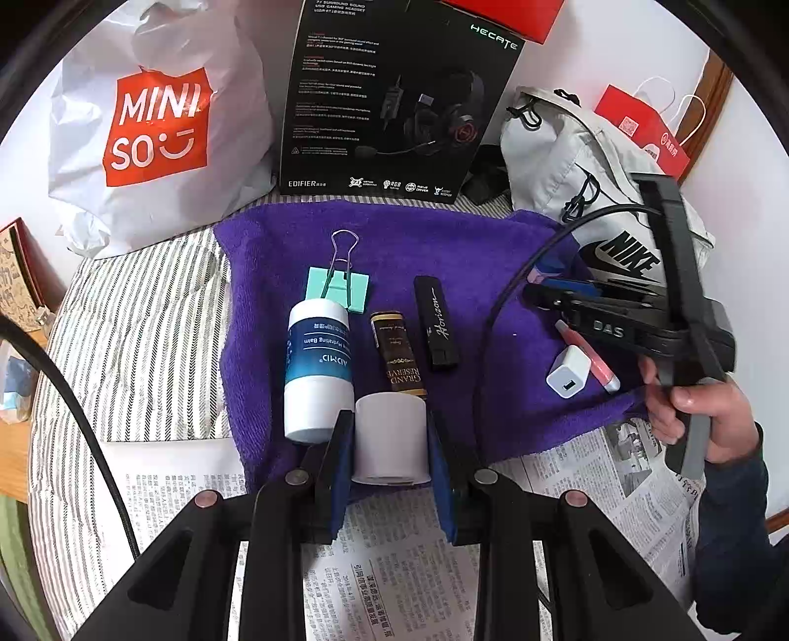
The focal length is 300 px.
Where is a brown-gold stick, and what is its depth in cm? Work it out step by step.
Position in the image: (399, 357)
Opposite edges: (383, 360), (413, 351)
Size in the image = √((413 - 383)² + (360 - 351)²) = 31 px
Actual size ≈ 2.0 cm
Depth = focal length · actual size / size in the image = 300 · 2.0 / 31 = 19.4 cm
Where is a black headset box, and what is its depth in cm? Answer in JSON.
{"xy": [394, 98], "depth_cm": 21.4}
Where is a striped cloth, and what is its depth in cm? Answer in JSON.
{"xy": [148, 336], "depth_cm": 16.5}
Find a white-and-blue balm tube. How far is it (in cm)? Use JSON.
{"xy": [320, 365], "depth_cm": 14.4}
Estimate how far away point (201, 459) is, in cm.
13.5
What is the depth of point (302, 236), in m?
0.22
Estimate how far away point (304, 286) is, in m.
0.21
